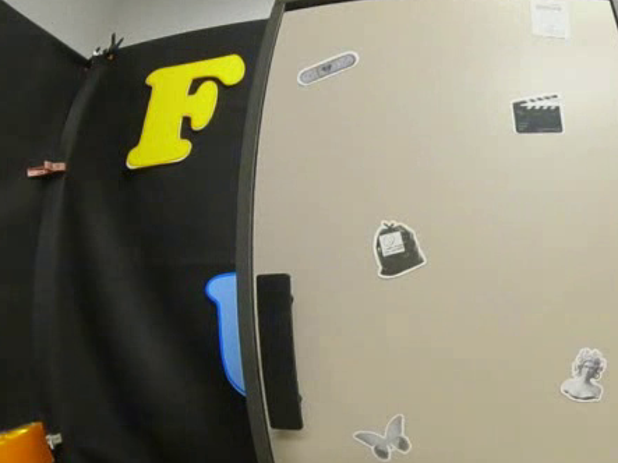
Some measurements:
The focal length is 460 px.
1. Can you see whether the point at <582, 381> or the point at <131, 314> is farther from the camera?
The point at <131, 314>.
2. What's the camera's distance to the point at <466, 410>? No need to be exact.
28 centimeters.
3. Farther one, the point at <122, 392> or the point at <546, 94>?
The point at <122, 392>.
